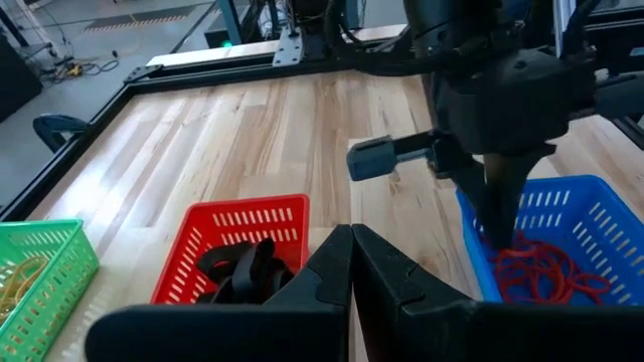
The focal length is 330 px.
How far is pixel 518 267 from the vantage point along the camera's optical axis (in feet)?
0.868

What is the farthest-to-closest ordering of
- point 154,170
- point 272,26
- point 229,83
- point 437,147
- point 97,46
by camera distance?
point 97,46
point 272,26
point 229,83
point 154,170
point 437,147

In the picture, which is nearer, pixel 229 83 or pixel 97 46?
pixel 229 83

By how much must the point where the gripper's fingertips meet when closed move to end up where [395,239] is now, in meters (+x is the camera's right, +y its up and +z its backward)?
(0.058, -0.034, -0.201)

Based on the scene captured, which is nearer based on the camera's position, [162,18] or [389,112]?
[389,112]

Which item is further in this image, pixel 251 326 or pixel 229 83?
pixel 229 83

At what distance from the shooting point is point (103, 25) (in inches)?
167.19

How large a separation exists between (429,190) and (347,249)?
0.286 m

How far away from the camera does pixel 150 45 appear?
139.44 inches

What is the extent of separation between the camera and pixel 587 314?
0.115 ft

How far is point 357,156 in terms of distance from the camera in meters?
0.218

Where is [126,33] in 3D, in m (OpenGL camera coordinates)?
(-2.406, 1.828, -3.922)

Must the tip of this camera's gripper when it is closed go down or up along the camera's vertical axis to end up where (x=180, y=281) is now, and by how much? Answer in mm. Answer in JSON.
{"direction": "down", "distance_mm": 60}

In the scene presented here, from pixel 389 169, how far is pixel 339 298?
0.553 feet

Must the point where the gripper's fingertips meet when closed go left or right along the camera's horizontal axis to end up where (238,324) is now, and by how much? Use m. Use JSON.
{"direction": "left", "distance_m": 0.019}

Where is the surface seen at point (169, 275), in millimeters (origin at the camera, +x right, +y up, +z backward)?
(-121, -71, -253)

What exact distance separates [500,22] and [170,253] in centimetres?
28.1

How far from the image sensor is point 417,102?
1.558 feet

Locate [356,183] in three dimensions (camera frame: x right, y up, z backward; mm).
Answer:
(37, 1, -372)

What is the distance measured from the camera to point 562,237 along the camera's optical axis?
0.281 meters

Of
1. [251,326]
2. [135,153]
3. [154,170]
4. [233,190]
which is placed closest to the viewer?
[251,326]

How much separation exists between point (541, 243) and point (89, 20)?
5.846m

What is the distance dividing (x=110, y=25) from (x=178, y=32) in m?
1.282

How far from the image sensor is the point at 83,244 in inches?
12.16

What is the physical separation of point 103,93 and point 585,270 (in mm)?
3478

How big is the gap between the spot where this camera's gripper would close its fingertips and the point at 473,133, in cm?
10.3

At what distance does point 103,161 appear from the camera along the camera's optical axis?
1.562ft
